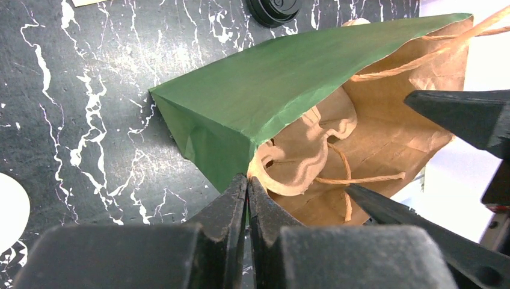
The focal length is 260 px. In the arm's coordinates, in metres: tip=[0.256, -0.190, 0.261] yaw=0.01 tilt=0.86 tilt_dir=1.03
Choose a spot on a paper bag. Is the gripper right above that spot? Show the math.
Paper bag: pixel (231, 103)
Where the gripper would land: (218, 164)
Gap right in the image ≈ 0.007 m
Gap up in the image ≈ 0.041 m
Image right, in the arm's axes = (cos(yaw), sin(yaw)) = (cos(0.01), sin(0.01)) = (1.000, 0.010)
Image up, in the arm's axes = (-sin(yaw), cos(yaw)) = (-0.010, 1.000)
Move = gap right * image right + gap up * image up = 0.007 * (1.000, 0.010) + 0.041 * (-0.010, 1.000) = (0.007, 0.041) m
Goal = tip + move = (0.256, -0.190) + (0.007, 0.041) = (0.263, -0.149) m
Length of the move = sqrt(0.007^2 + 0.041^2) = 0.042 m
Lined up (within 0.02 m)? 0.042 >= 0.02, so no
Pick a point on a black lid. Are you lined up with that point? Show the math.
Black lid: pixel (273, 12)
Where the gripper would land: (218, 164)
Gap right in the image ≈ 0.168 m
Gap up in the image ≈ 0.171 m
Image right, in the arm's axes = (cos(yaw), sin(yaw)) = (cos(0.01), sin(0.01)) = (1.000, 0.010)
Image up, in the arm's axes = (-sin(yaw), cos(yaw)) = (-0.010, 1.000)
Move = gap right * image right + gap up * image up = 0.168 * (1.000, 0.010) + 0.171 * (-0.010, 1.000) = (0.166, 0.173) m
Goal = tip + move = (0.256, -0.190) + (0.166, 0.173) = (0.422, -0.017) m
Length of the move = sqrt(0.166^2 + 0.173^2) = 0.240 m
Lined up (within 0.02 m)? 0.240 >= 0.02, so no
